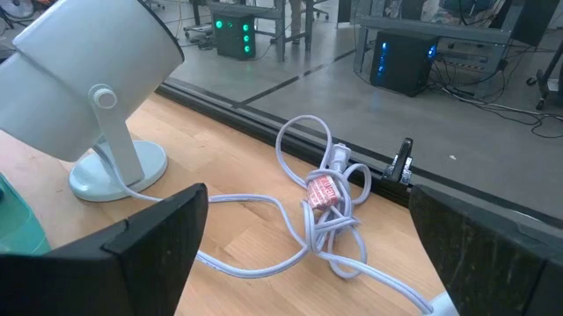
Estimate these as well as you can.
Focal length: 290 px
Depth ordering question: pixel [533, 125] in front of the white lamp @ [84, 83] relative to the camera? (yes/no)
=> no
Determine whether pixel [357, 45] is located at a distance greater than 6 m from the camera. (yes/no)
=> no
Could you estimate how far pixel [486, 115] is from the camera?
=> 2.24 m
